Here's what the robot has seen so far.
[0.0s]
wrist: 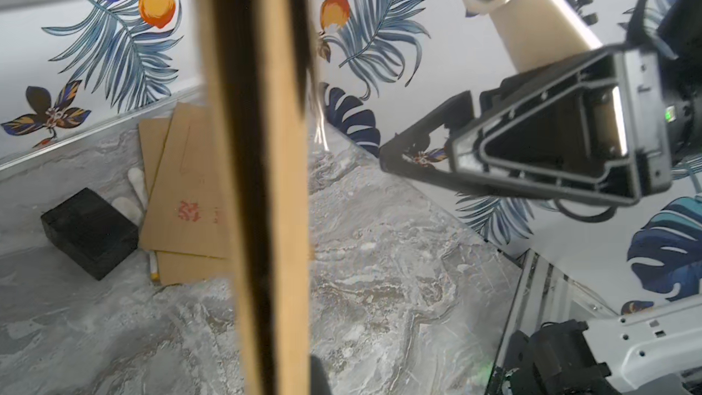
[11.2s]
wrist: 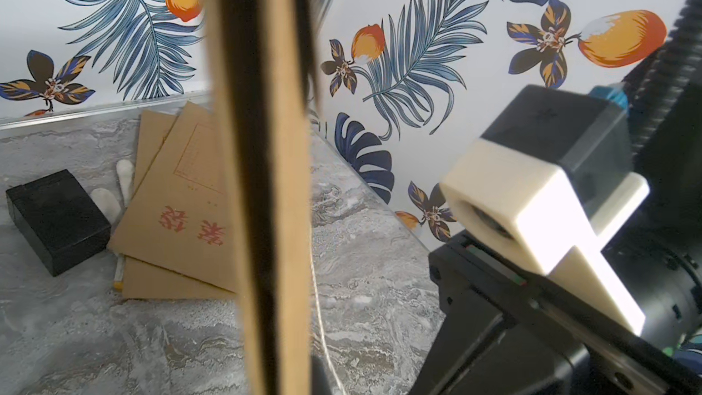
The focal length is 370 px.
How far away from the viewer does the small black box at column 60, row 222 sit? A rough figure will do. 0.43 meters.
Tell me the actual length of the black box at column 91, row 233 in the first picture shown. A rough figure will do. 0.11 meters.
